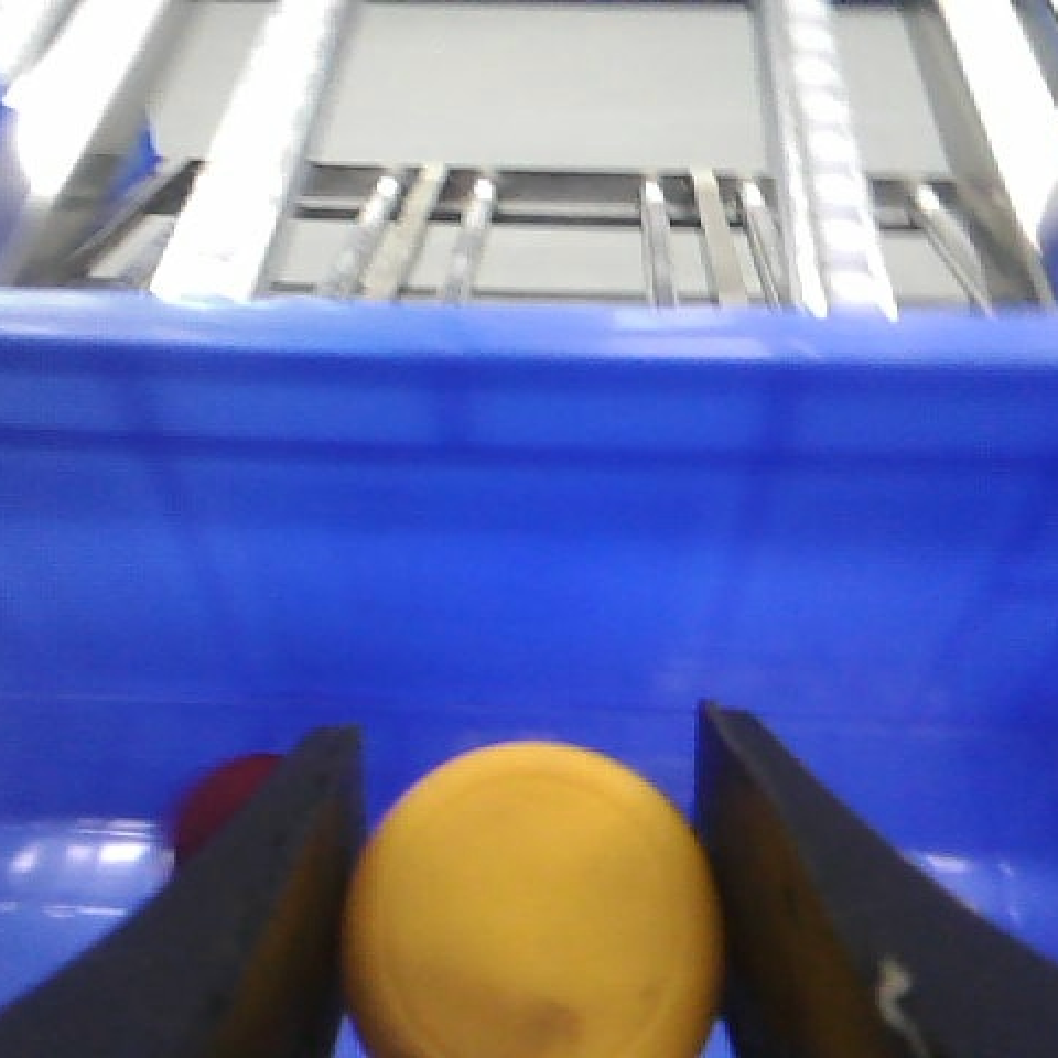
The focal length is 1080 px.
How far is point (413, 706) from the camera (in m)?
0.346
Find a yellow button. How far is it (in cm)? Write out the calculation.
Pixel: (532, 915)
Edges: (349, 900), (715, 900)
Apparent size = 715 - 349 = 366 px
Actual size: about 3.4 cm
Distance = focal length * actual size / apparent size = 1080 * 3.4 / 366 = 10.0 cm
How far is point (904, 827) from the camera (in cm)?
32.3
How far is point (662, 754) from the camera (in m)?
0.336
